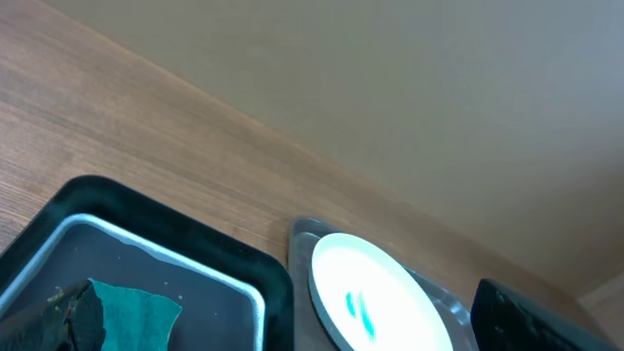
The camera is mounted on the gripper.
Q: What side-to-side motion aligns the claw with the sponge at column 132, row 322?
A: Estimate: 89 millimetres to the left.
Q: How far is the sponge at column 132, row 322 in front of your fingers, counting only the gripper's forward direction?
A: I'd say 82 millimetres.
